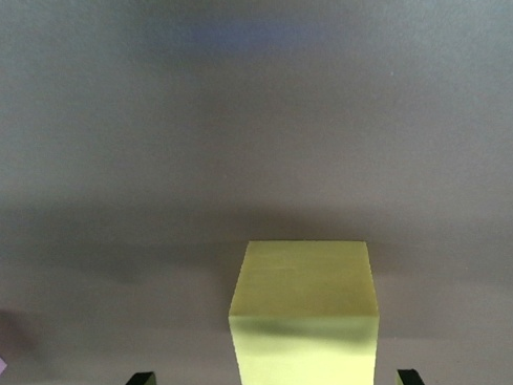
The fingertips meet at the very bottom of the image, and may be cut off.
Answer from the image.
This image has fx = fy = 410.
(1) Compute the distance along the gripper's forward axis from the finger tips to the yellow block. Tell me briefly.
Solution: The yellow block: 0.7 cm.
